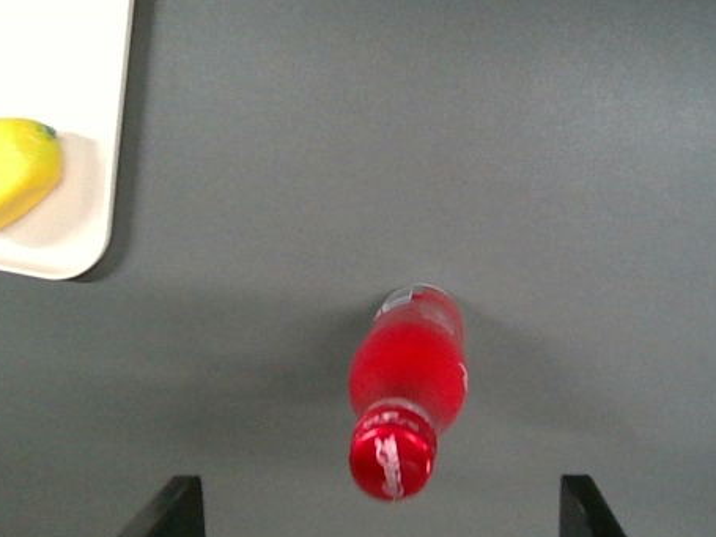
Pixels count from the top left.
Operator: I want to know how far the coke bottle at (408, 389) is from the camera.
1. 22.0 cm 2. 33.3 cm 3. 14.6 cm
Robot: 1. 22.0 cm
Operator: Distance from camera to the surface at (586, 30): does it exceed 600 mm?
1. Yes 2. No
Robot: 2. No
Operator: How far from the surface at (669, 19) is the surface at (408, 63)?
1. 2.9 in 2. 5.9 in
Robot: 2. 5.9 in
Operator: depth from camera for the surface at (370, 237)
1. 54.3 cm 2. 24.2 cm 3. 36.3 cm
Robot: 3. 36.3 cm
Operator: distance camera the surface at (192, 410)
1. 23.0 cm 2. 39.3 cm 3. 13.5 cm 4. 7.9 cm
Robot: 2. 39.3 cm
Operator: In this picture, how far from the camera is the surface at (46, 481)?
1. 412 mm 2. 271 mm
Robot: 1. 412 mm
